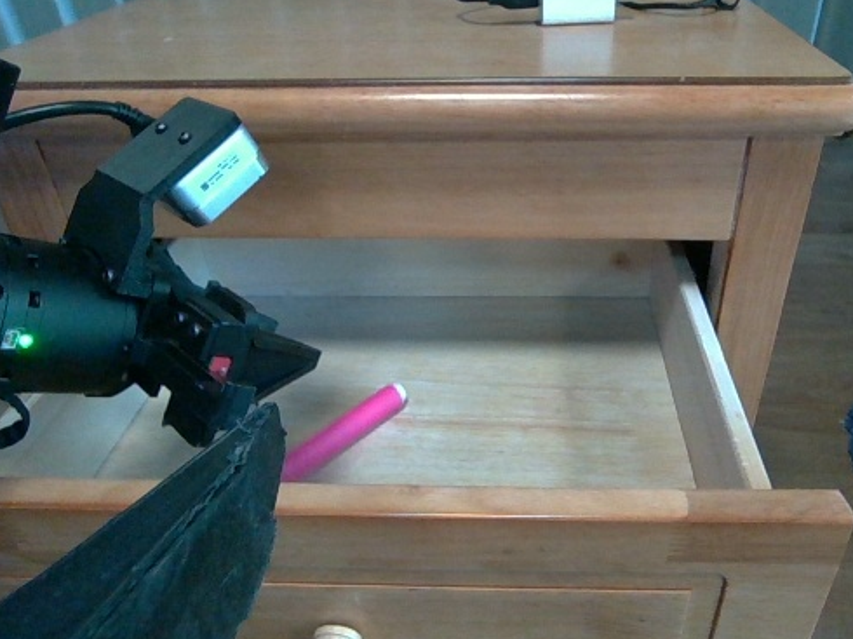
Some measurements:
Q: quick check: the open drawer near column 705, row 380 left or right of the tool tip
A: Right.
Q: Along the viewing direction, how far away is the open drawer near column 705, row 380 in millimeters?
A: 356 millimetres.
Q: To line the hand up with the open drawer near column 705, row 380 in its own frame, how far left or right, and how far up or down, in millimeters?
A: Right: 97 millimetres, then down: 160 millimetres.
